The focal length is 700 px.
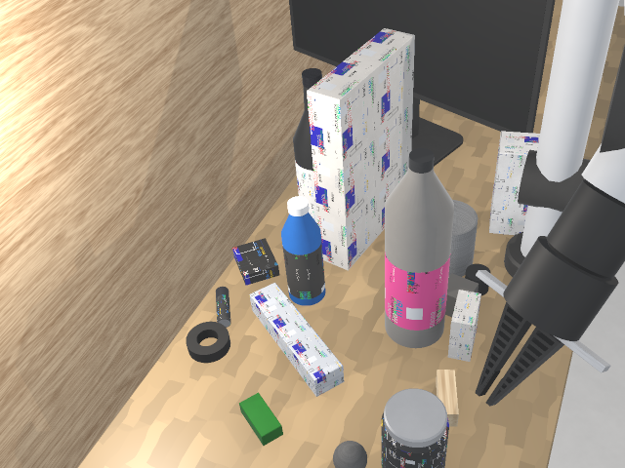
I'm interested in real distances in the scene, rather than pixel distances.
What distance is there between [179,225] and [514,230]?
692 mm

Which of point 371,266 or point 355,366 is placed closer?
point 355,366

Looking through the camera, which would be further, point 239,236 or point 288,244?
point 239,236

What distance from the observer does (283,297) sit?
1056mm

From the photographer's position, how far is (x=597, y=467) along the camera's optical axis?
5.399 ft

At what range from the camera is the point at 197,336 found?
1.04 metres

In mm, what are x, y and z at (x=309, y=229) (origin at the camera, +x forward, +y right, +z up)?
(1004, -5, 6)

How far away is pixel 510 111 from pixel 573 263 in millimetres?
719

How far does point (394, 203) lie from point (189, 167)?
0.70m

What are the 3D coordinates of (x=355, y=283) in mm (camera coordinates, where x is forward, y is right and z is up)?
(1121, 70, -79)

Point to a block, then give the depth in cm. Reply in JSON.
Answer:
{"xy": [448, 394], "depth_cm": 92.0}

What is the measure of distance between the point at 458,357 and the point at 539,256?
1.644ft

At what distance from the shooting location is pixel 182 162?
143.3cm

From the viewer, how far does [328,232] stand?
43.81 inches

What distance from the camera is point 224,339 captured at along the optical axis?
1027mm

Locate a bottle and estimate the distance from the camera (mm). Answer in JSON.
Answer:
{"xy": [303, 254], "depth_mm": 1019}

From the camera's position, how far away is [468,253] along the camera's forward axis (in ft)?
3.58

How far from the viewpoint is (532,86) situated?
3.654ft

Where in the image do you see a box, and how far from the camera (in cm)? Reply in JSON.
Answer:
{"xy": [464, 325], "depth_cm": 94.3}

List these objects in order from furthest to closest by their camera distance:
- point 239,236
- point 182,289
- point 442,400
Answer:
point 239,236
point 182,289
point 442,400
